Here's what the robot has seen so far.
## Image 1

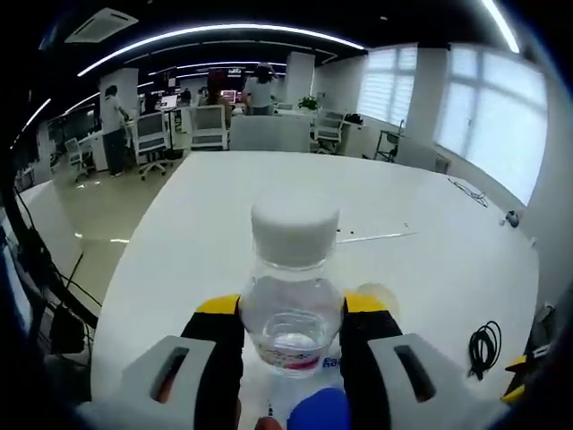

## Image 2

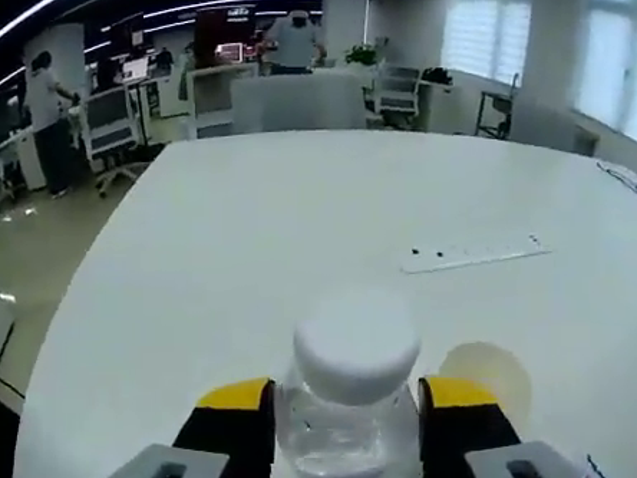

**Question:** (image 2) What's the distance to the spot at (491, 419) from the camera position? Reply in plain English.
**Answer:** Depth: 64 millimetres.

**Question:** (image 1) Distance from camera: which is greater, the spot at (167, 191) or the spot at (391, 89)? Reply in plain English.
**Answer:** The spot at (391, 89) is more distant.

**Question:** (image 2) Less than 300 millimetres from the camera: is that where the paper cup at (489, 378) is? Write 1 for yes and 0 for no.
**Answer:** 1

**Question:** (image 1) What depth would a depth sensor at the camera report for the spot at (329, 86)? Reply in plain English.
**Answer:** 4797 millimetres.

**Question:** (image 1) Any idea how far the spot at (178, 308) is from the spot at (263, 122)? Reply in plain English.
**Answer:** Roughly 909 millimetres in a straight line.

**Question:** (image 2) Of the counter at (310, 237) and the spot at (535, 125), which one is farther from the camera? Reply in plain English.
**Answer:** That would be the spot at (535, 125).

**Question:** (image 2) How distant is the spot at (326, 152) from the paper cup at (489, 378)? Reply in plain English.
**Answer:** Just about 601 millimetres.

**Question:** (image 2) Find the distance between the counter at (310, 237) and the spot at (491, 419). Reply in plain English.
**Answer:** The distance is about 347 millimetres.

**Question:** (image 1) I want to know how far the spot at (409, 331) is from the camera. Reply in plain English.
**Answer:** Maybe 217 millimetres.

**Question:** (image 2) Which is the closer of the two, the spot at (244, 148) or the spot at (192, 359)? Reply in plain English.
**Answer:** That's the spot at (192, 359).

